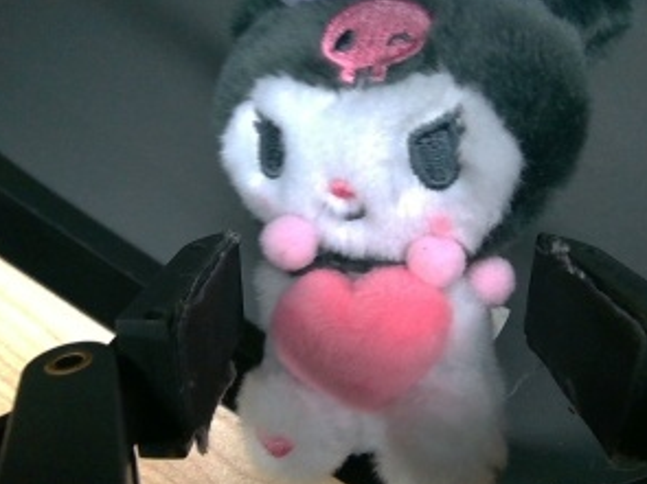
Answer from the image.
Work out how far the black tray at pixel [47, 152] is from the camera's viewpoint. Roughly is fine. Don't use digits.
one hundred thirty-seven millimetres
Say how far the plush toy at pixel [380, 206] is from the black tray at pixel [47, 152]. Roughly is fine. Don't use digits.
one hundred four millimetres
Is the spot at pixel [25, 180] farther from the camera than the plush toy at pixel [380, 206], or is it the other way around?
the spot at pixel [25, 180]
